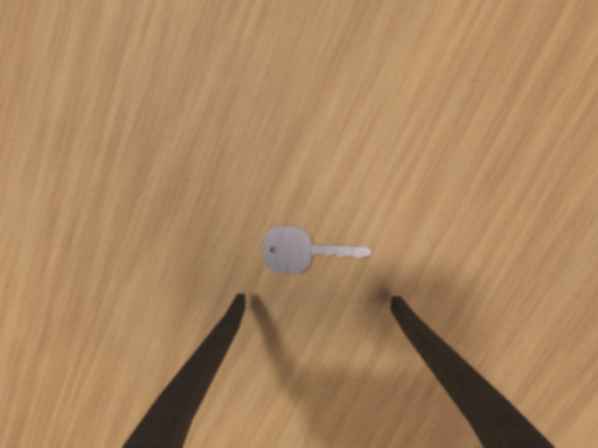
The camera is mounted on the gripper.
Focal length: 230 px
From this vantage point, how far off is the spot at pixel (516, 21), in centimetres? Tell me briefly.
11.4 centimetres, roughly.
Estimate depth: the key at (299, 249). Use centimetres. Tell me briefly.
Somewhere near 13.0 centimetres.
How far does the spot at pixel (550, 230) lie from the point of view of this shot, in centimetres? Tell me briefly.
12.7 centimetres.
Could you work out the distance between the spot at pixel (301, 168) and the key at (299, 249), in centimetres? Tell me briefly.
Around 4.6 centimetres, point to point.
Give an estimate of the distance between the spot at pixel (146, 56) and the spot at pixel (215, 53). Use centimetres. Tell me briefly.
About 3.8 centimetres.
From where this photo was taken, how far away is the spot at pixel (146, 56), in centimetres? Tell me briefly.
Around 12.3 centimetres.
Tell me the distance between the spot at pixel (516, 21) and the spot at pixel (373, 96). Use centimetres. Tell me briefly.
approx 7.8 centimetres
